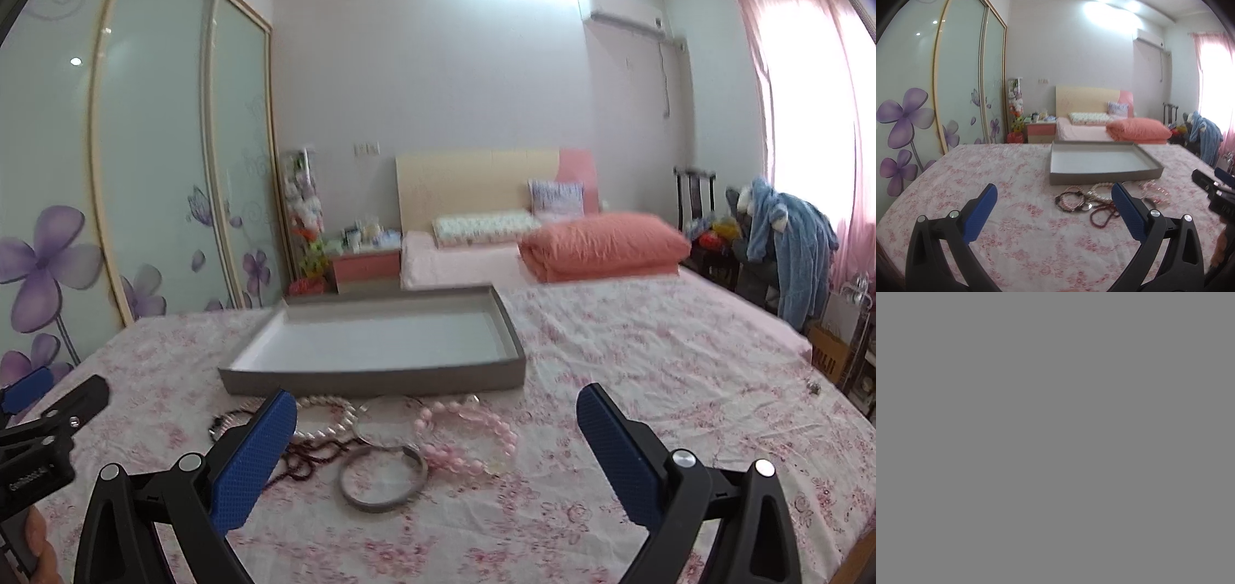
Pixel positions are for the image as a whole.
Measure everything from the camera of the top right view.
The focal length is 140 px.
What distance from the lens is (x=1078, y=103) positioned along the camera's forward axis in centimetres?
223.4

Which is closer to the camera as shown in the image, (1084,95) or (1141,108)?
(1084,95)

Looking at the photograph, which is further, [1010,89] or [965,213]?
[1010,89]

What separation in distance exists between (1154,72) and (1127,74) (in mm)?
773

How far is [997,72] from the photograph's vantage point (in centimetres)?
173.9

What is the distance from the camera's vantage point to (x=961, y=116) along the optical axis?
1.02m

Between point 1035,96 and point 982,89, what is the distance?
104.1cm

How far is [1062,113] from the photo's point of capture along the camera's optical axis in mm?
2274

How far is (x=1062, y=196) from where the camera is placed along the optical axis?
27.3 cm

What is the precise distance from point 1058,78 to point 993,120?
125.7 cm

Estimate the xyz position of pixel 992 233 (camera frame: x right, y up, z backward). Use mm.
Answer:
(-104, -145, -180)

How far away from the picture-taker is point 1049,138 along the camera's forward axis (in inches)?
83.97

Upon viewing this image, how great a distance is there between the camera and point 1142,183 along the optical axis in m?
0.30

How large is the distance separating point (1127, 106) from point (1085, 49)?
4.210ft

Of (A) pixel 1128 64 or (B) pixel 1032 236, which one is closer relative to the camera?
(B) pixel 1032 236

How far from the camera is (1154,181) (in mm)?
298

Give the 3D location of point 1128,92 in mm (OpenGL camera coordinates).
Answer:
(1380, 1013, -2188)
